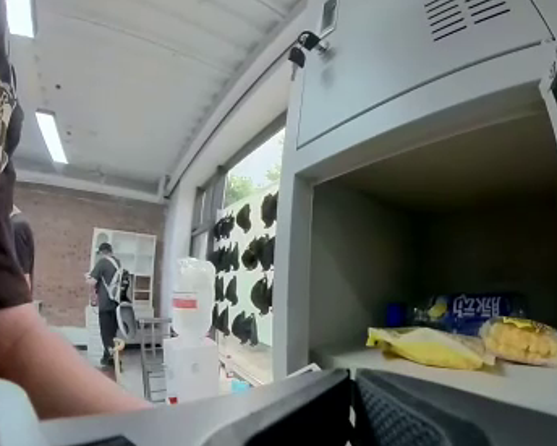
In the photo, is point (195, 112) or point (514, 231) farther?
point (195, 112)

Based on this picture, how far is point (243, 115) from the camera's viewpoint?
2.113 meters

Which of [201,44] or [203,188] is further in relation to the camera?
[203,188]

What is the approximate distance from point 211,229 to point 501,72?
300.8cm

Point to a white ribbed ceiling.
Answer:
[156,23]

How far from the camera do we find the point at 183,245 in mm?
3662

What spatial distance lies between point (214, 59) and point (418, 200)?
2.140m

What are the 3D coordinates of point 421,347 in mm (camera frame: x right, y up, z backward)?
(138, -126, -196)

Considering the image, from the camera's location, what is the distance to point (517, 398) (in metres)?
0.093

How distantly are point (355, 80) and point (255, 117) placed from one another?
6.793ft

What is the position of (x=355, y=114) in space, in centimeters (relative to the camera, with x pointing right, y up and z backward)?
(6.9, 10.6, -21.8)

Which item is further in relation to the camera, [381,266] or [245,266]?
[245,266]

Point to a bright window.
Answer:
[255, 175]

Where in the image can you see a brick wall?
(59, 250)

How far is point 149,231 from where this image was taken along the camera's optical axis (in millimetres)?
4250

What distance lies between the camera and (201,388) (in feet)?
4.594

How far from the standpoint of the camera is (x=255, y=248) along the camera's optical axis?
2.043 meters

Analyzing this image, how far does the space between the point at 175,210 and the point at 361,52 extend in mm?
3893

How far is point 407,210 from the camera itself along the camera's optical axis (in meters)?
0.457

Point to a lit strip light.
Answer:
(51, 137)

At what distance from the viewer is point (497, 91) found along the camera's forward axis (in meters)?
0.107
